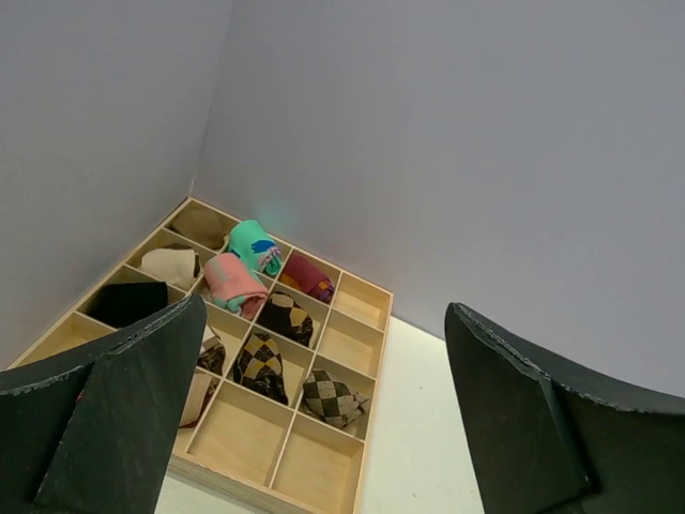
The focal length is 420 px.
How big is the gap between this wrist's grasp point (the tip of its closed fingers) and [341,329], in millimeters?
632

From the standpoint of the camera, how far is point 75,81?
1.243 ft

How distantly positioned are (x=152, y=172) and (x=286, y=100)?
236 millimetres

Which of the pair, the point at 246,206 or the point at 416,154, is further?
the point at 246,206

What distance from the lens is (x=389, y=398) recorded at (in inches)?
28.22

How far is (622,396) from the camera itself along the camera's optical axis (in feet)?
0.223

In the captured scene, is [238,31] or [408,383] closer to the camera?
[238,31]

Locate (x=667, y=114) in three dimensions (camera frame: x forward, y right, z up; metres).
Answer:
(0.567, 0.447, 0.199)

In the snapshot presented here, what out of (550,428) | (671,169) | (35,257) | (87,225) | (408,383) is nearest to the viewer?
(550,428)

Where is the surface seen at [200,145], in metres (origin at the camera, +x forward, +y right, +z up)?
(0.751, -0.252, 0.206)

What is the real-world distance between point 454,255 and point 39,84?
64.0 cm

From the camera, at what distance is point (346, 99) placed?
0.649 m

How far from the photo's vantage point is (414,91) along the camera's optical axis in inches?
24.45

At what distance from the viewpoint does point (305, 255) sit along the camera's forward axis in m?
0.820

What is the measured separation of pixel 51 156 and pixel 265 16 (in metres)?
0.370

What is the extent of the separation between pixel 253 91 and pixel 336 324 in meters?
0.424

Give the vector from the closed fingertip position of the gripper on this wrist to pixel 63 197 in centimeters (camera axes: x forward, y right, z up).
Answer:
(29.1, -28.9, 8.4)

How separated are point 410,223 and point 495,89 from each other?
10.06 inches

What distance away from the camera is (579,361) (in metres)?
0.844

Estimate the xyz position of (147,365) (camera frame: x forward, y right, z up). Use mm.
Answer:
(105, -49, -27)

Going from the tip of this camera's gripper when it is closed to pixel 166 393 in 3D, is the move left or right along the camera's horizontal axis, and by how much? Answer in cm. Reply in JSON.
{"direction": "left", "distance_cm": 4.3}

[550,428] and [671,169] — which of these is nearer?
[550,428]

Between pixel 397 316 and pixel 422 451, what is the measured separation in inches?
11.14

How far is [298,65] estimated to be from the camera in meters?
0.636

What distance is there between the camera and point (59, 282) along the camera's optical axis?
50.8 cm

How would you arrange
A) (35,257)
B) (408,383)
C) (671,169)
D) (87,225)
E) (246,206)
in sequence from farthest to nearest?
1. (246,206)
2. (408,383)
3. (671,169)
4. (87,225)
5. (35,257)

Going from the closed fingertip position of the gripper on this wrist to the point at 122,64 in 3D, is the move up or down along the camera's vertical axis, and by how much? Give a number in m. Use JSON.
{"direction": "up", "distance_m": 0.221}
